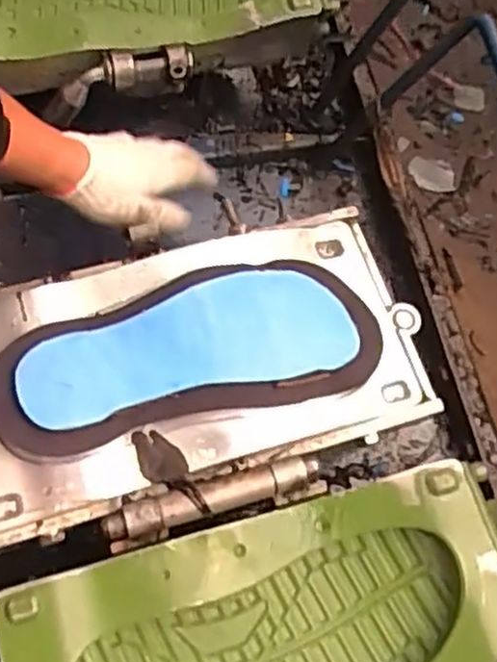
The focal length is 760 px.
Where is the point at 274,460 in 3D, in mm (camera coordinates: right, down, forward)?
(19, 97, 581)

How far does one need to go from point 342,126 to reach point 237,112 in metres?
0.129

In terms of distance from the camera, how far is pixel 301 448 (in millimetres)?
590

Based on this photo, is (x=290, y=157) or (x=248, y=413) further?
(x=290, y=157)

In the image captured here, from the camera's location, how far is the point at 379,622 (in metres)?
0.584

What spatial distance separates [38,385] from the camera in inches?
21.72

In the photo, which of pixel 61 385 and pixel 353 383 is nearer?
pixel 61 385

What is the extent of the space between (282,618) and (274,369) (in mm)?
186

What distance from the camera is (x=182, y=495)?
0.554m

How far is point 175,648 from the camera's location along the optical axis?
55.8 centimetres

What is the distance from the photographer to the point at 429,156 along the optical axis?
1.009 meters

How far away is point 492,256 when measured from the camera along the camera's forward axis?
956 mm

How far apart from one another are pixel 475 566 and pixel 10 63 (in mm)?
585

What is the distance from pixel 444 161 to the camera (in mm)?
1010

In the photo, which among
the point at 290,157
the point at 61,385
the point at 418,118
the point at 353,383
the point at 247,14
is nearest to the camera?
the point at 61,385

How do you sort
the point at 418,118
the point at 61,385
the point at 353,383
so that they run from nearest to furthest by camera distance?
the point at 61,385
the point at 353,383
the point at 418,118

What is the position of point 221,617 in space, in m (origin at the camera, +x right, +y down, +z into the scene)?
(-0.021, 0.212, 0.572)

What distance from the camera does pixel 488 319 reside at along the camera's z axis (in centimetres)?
90.0

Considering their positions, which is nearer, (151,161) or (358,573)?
(358,573)

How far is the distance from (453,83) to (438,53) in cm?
37.5

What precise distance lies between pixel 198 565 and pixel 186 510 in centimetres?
4.0

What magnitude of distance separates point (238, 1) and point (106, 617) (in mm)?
612

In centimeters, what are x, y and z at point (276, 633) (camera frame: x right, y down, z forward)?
(2.0, 22.3, 57.5)
